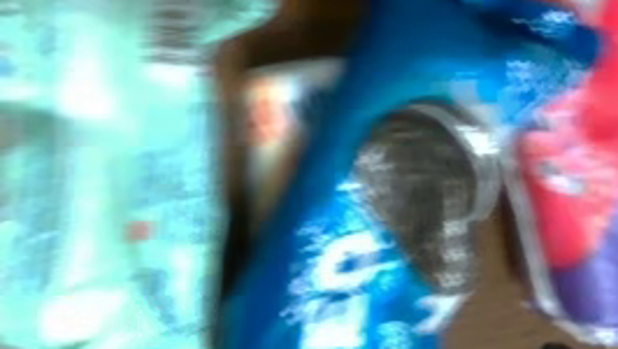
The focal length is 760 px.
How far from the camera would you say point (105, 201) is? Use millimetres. 192 millimetres
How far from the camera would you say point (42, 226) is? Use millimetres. 185 millimetres
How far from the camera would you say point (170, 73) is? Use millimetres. 191 millimetres
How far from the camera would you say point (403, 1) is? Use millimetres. 188 millimetres
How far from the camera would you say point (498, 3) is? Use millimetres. 190 millimetres
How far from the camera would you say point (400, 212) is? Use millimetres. 191 millimetres
